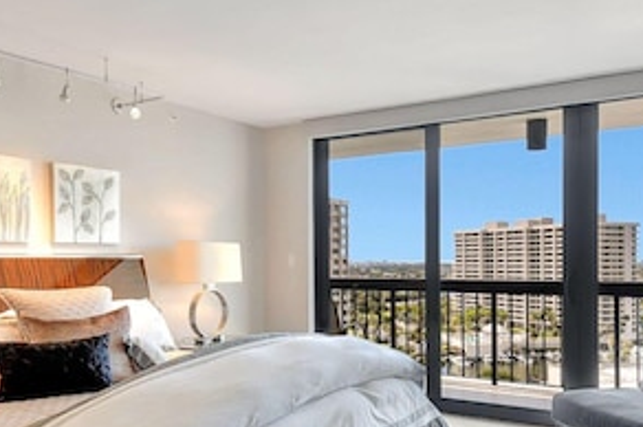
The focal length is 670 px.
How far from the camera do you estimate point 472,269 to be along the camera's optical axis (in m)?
5.31

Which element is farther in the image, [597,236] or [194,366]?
[597,236]

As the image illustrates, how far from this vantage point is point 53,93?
4.33 meters

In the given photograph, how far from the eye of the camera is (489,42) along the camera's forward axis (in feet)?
12.6

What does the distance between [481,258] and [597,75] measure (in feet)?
5.22

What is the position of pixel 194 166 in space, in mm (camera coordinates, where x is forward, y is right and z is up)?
(5413, -1019, 368)

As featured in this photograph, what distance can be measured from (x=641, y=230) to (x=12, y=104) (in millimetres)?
4146

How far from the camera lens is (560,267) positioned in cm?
483

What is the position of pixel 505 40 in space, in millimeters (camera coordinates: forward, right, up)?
(3809, 1032, 960)

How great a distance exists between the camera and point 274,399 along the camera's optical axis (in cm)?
241

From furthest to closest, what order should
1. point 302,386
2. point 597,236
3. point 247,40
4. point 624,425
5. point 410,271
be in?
point 410,271 > point 597,236 > point 247,40 > point 624,425 > point 302,386

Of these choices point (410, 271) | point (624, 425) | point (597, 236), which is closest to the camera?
point (624, 425)

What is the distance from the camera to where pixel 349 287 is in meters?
5.87

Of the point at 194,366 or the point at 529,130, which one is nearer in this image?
the point at 194,366

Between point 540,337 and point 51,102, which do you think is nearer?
point 51,102

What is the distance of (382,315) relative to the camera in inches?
229

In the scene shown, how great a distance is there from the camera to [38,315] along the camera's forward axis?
3396 millimetres

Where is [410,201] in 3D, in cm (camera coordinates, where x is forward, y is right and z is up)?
(557, 74, 9)

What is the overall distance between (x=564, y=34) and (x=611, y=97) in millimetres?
1024

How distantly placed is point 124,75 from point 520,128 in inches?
115

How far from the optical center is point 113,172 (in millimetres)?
4638

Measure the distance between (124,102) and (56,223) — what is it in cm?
107

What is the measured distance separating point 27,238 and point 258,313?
2394 millimetres
